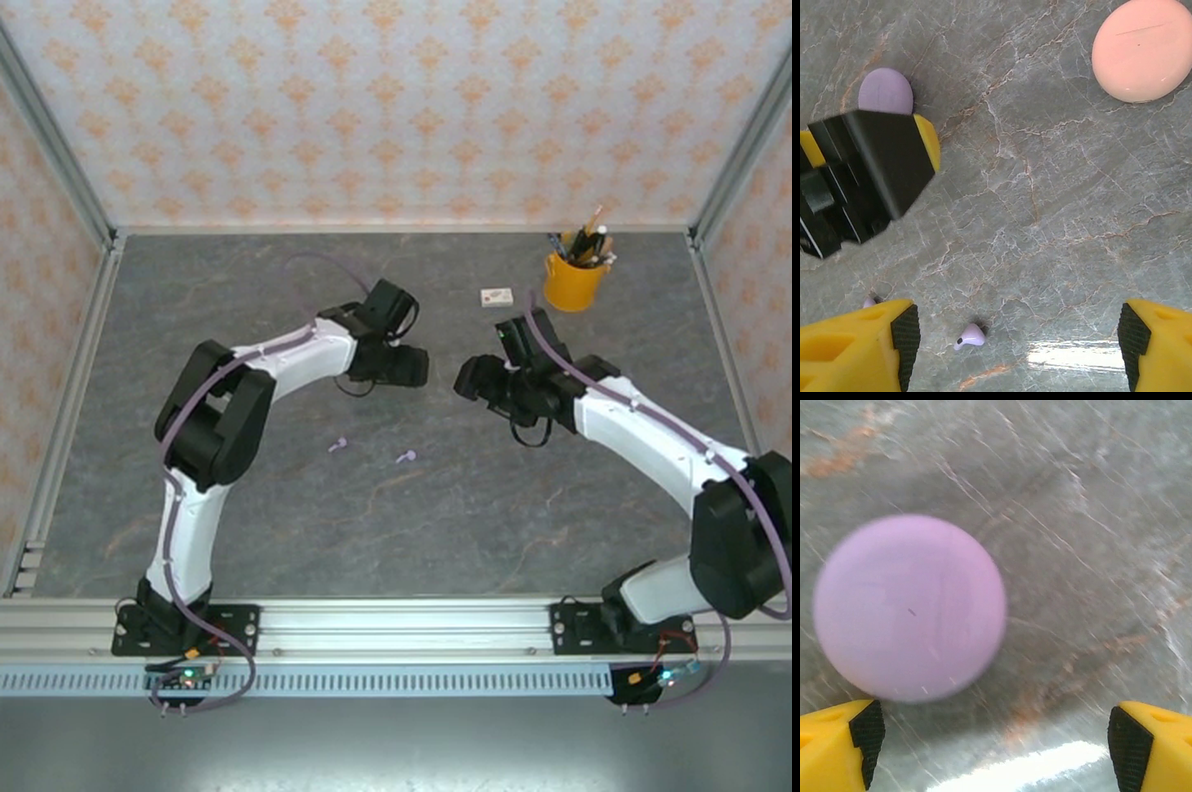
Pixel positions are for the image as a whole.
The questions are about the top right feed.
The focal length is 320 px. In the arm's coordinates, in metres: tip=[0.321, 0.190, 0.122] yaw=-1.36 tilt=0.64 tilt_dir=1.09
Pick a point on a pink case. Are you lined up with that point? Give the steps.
Pink case: pixel (1146, 49)
Where the gripper would land if it went straight down: (1109, 243)
Offset right in the image ≈ 0.021 m
Offset up in the image ≈ 0.100 m
Image right, in the arm's axes = (cos(yaw), sin(yaw)) = (cos(-1.36), sin(-1.36)) = (0.209, -0.978)
Image up, in the arm's axes = (-sin(yaw), cos(yaw)) = (0.978, 0.209)
Move = offset right × image right + offset up × image up = 0.021 × (0.209, -0.978) + 0.100 × (0.978, 0.209) = (0.102, 0.000) m
Goal = tip + move = (0.321, 0.190) + (0.102, 0.000) = (0.423, 0.190) m
Distance to move = √(0.102² + 0.000²) = 0.102 m
Lined up (within 0.02 m)? 0.102 ≥ 0.02, so no
